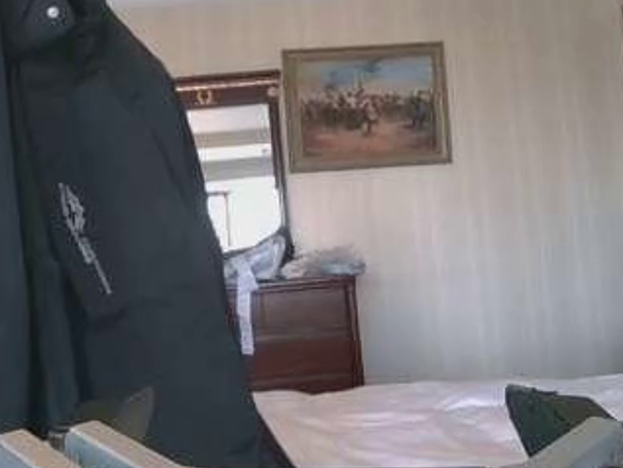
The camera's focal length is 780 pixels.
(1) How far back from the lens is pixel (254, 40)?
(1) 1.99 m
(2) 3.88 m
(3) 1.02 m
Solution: (2) 3.88 m
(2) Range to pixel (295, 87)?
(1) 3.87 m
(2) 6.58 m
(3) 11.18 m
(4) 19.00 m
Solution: (1) 3.87 m
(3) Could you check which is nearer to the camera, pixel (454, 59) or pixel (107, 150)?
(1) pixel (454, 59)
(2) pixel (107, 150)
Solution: (2) pixel (107, 150)
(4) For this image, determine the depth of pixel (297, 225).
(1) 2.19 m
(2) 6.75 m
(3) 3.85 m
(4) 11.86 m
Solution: (3) 3.85 m
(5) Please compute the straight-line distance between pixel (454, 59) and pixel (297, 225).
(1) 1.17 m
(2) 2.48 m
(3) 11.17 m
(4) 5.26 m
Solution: (1) 1.17 m
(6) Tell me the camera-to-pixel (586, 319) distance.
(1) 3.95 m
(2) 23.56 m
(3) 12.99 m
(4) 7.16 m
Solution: (1) 3.95 m
